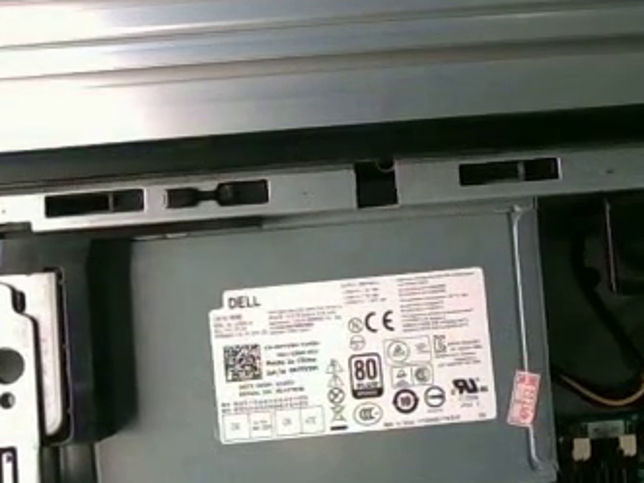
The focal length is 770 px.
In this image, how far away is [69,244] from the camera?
0.21 meters

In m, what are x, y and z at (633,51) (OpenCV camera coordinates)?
(0.154, -0.094, 0.370)

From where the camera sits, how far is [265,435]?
21.5 cm

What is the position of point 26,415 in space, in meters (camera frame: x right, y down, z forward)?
(-0.077, 0.045, 0.206)

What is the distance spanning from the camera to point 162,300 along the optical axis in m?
0.22

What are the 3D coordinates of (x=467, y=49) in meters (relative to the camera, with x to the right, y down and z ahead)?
(0.072, -0.095, 0.378)

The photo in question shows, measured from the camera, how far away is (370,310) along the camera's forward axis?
0.21 m

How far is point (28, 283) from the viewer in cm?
21.0

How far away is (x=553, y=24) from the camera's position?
14.76 inches

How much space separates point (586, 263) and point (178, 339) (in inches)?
8.55

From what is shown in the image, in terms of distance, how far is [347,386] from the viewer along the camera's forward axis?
214 mm

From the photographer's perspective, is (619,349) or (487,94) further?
(487,94)

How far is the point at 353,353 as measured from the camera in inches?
8.43

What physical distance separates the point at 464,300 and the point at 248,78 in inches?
8.39

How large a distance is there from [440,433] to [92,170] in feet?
0.39

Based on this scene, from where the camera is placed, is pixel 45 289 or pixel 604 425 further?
pixel 604 425

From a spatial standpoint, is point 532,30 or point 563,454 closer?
point 563,454

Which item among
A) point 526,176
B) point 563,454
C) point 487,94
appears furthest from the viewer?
point 487,94

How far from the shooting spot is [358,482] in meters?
0.21

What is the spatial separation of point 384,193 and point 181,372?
0.07m

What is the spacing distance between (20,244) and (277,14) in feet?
0.71

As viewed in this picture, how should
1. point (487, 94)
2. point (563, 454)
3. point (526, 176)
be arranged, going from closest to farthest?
point (526, 176)
point (563, 454)
point (487, 94)

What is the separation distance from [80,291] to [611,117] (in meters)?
0.15
